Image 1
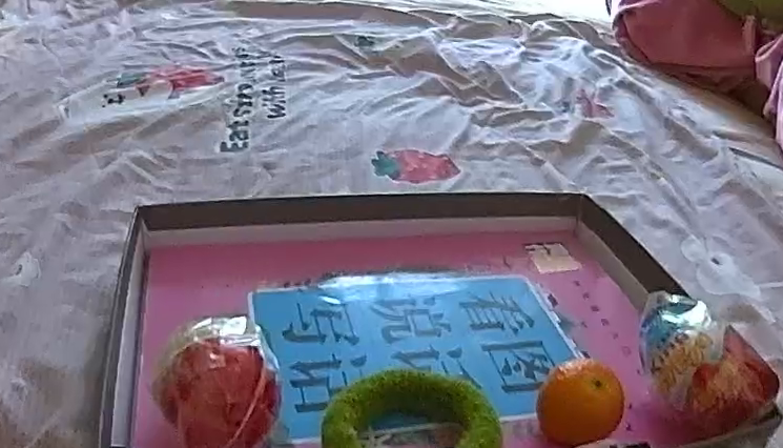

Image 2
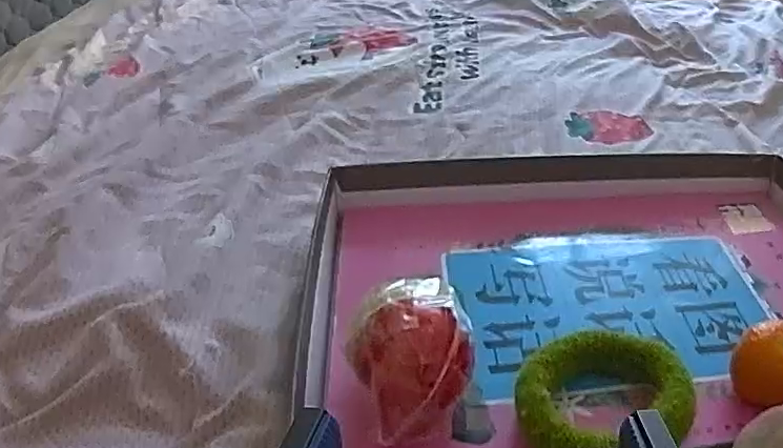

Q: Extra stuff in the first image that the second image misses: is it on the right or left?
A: Right
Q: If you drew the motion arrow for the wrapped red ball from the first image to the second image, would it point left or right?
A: Right
